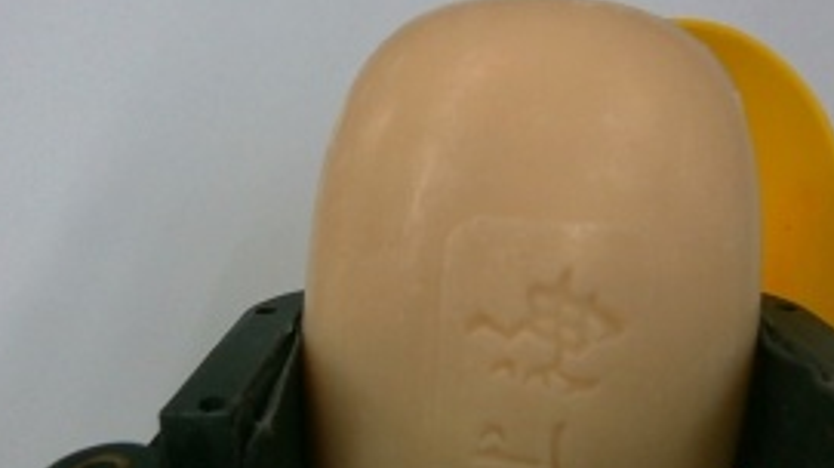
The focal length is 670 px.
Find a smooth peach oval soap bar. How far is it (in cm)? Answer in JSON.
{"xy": [533, 275], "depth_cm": 7.4}
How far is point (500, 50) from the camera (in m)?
0.076
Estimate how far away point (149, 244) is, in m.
0.186
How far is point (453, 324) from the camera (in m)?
0.076
